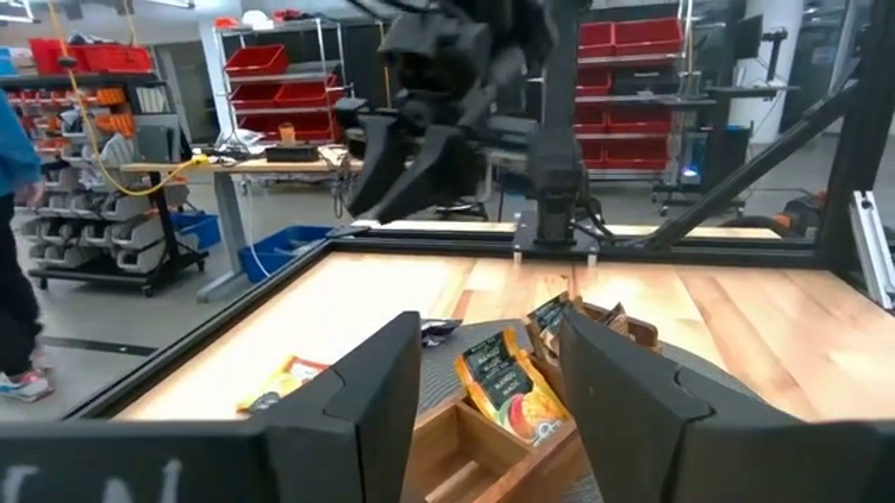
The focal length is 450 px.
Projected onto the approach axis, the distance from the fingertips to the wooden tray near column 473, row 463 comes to 0.144 metres.
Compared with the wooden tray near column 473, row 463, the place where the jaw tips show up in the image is higher.
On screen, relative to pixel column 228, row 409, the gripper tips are higher.
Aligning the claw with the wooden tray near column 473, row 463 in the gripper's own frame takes 0.004 metres right and 0.183 metres down.
